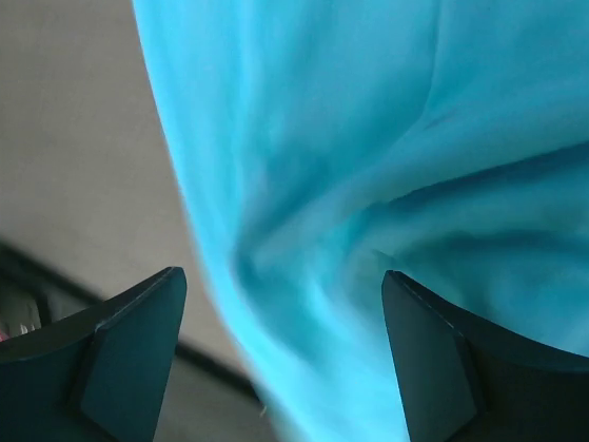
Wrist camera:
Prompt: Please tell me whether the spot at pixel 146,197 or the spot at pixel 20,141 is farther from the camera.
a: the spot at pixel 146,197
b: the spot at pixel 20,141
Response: b

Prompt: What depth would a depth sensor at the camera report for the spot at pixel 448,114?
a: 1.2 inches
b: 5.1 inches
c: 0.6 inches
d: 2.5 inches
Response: b

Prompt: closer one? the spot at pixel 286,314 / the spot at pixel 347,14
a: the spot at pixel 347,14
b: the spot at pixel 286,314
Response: a

